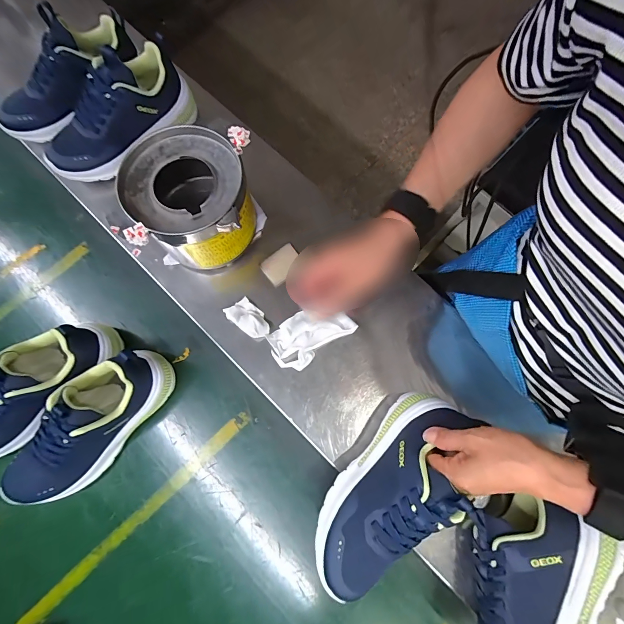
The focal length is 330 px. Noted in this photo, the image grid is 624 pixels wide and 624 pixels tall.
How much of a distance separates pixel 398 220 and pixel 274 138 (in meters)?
1.267

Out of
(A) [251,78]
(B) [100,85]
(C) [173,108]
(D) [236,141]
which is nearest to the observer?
(D) [236,141]

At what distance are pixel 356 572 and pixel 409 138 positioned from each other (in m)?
1.464

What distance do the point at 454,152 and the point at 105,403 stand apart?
466 mm

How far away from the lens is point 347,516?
346 mm

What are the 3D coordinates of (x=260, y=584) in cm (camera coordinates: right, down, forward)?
(-6.3, 33.1, 40.4)

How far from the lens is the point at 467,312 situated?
0.431 meters

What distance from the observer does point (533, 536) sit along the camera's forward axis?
339 millimetres

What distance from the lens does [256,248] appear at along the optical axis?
0.483 meters

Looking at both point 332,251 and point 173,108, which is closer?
point 332,251

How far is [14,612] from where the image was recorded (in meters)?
0.387

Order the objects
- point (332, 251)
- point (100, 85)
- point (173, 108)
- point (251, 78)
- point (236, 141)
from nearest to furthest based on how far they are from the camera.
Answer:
point (332, 251)
point (236, 141)
point (100, 85)
point (173, 108)
point (251, 78)

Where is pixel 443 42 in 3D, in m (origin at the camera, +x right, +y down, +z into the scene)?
(0.548, -1.126, 1.389)

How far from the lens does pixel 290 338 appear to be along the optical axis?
0.429 meters

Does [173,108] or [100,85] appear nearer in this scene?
[100,85]

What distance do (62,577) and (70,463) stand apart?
14.8cm

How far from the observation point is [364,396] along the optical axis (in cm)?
43.8

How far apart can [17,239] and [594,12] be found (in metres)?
0.668

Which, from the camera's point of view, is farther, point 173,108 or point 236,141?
point 173,108

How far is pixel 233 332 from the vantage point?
17.45 inches

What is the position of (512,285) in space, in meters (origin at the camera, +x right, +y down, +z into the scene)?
(0.209, -0.027, 0.346)

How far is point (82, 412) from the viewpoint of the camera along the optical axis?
0.348 metres

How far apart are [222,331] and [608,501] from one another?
40.2 cm
